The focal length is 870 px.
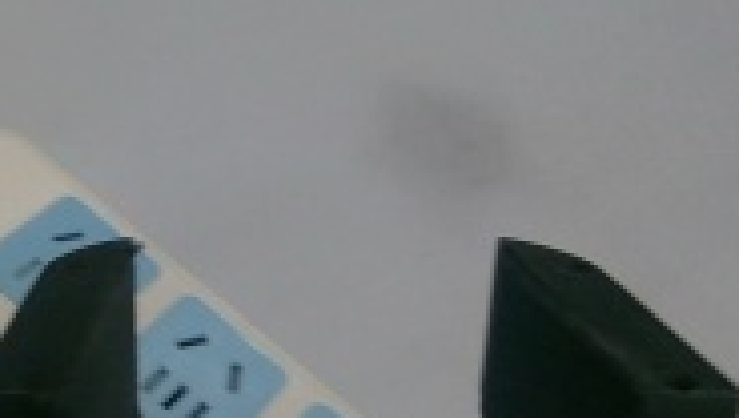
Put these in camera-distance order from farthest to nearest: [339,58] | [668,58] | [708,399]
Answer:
[668,58]
[339,58]
[708,399]

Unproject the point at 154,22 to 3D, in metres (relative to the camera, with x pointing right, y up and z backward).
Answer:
(-0.079, 0.068, -0.314)

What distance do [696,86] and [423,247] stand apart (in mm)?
179

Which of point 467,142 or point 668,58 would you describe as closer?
point 467,142

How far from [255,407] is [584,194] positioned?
0.584ft

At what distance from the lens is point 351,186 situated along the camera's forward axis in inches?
11.74

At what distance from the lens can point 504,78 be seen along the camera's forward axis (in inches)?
14.33

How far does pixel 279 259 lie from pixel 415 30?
5.41 inches

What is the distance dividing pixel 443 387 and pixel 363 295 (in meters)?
0.04

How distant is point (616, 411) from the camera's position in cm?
7.9

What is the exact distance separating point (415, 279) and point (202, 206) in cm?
7.2

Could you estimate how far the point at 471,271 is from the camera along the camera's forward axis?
29.4cm

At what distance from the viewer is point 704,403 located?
7.6 cm

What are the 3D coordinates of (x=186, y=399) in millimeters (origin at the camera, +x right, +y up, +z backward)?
(-42, -44, -197)

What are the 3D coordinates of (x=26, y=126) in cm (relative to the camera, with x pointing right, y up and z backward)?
(-10.9, 2.6, -26.5)

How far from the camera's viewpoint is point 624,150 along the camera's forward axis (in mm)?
360

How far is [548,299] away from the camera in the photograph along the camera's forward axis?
0.09m

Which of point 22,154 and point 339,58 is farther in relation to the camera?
point 339,58

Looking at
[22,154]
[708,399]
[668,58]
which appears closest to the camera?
[708,399]

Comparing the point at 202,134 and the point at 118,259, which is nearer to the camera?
the point at 118,259

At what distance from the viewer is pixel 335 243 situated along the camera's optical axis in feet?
0.92

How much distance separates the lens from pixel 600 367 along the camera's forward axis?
0.08 meters

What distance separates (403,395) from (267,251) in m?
0.06
